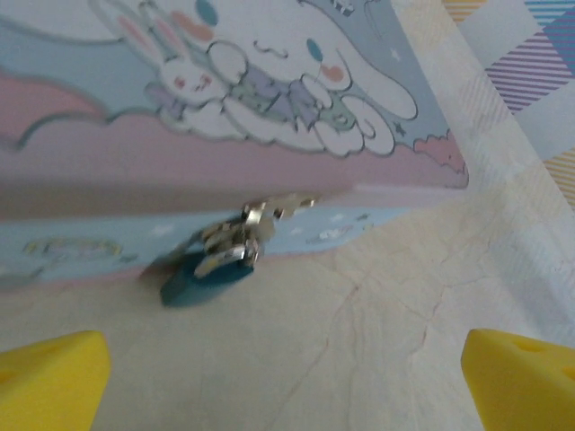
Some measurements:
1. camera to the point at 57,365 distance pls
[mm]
74 mm
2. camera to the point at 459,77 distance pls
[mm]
433 mm
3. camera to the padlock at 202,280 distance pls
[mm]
109 mm
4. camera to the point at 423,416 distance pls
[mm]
173 mm
